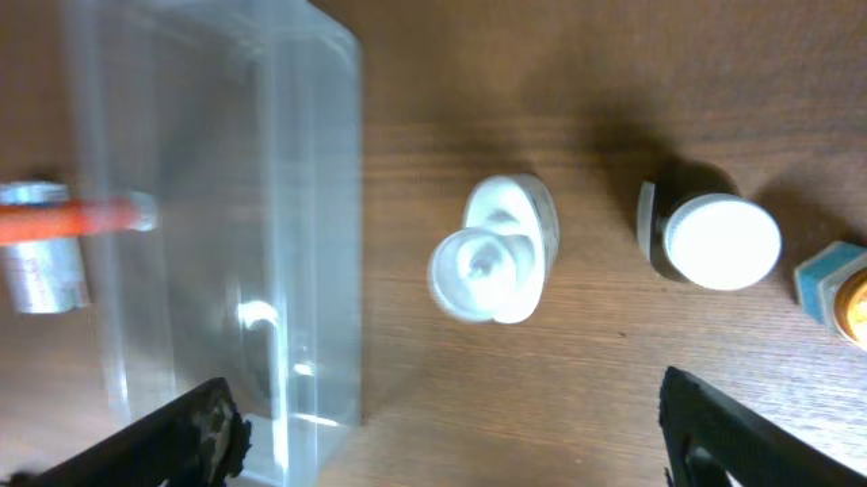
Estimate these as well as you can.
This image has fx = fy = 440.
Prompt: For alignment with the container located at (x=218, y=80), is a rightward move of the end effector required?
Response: no

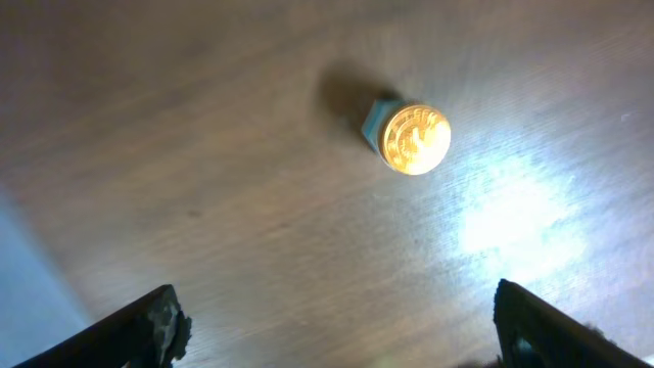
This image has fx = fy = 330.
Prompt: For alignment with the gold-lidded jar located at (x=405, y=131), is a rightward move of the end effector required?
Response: yes

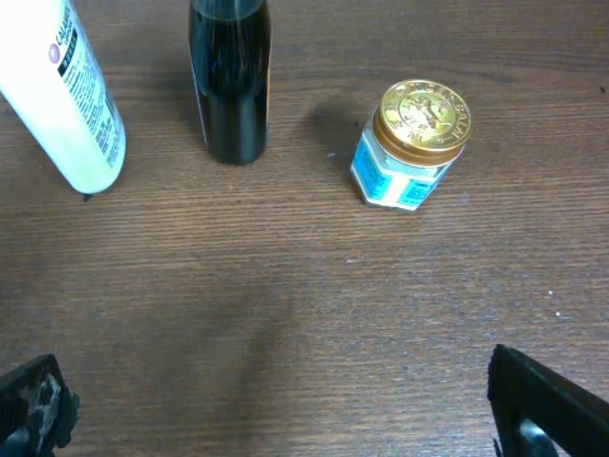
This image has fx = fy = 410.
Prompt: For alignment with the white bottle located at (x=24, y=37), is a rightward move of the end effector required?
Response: no

